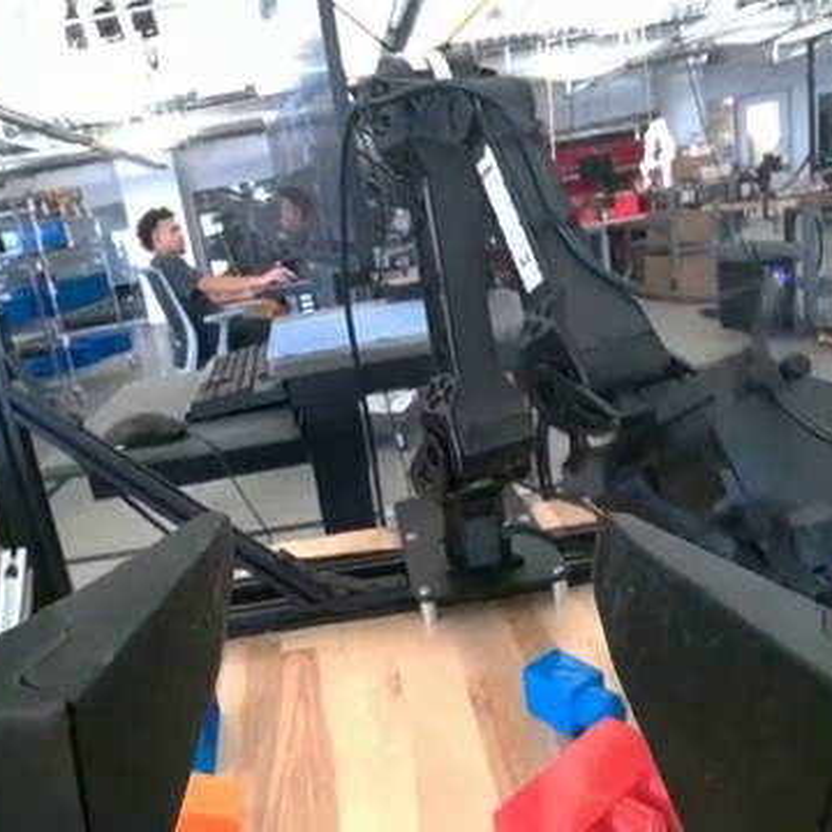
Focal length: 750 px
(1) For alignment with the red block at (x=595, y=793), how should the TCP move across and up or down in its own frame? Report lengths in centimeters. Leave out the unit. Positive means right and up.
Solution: (11.0, -24.0)
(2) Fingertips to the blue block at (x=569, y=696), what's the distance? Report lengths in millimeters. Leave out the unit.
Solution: 382
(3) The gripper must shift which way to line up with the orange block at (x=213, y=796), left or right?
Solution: left
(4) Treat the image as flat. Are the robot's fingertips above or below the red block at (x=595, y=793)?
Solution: above
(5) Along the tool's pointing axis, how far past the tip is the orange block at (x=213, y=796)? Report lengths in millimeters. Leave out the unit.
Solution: 213
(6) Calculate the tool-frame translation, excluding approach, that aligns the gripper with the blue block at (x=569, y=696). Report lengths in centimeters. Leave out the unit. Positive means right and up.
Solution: (12.2, -25.3)
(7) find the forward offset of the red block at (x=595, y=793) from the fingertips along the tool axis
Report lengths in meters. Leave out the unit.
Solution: 0.176
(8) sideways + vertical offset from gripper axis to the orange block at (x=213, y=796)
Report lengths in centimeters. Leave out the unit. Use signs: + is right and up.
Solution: (-8.4, -28.2)
